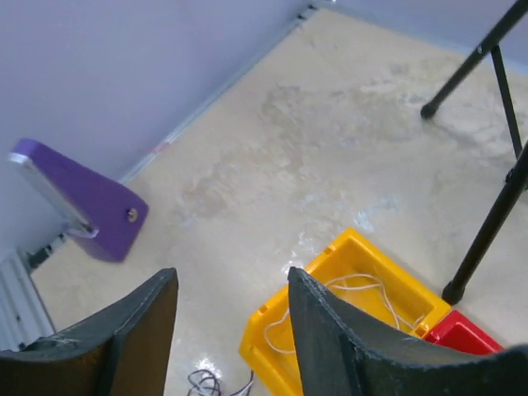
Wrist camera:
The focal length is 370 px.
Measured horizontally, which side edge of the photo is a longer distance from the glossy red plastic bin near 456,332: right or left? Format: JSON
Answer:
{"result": "left"}
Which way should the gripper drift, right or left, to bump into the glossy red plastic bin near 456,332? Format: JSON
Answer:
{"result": "right"}
